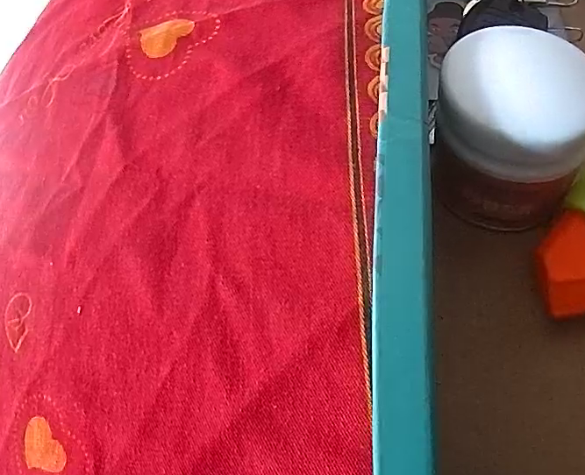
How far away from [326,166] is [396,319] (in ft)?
0.290

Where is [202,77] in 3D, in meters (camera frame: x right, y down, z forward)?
(-0.037, -0.062, 0.200)

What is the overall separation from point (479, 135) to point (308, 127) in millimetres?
73

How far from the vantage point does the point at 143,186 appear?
0.181 metres

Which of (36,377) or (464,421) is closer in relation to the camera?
(464,421)

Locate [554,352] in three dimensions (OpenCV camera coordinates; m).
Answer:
(0.067, 0.028, 0.125)

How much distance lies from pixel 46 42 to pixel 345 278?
8.33 inches

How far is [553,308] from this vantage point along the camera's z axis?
0.122 m

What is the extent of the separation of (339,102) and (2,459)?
160 mm

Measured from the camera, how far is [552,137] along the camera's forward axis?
0.352ft

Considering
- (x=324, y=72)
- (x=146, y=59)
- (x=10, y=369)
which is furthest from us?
(x=146, y=59)

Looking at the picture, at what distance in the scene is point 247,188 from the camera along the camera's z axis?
170 mm

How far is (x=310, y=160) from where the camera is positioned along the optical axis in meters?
0.170

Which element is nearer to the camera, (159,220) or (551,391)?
(551,391)

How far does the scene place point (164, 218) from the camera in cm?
17.2

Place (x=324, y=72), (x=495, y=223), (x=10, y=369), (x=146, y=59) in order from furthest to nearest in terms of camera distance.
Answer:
(x=146, y=59) → (x=324, y=72) → (x=10, y=369) → (x=495, y=223)

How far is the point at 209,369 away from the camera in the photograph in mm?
145

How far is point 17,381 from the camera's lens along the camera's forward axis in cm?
16.0

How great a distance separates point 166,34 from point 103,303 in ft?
0.389

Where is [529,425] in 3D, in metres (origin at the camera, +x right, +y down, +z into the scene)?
(0.058, 0.046, 0.118)

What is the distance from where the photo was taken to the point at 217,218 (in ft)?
0.549
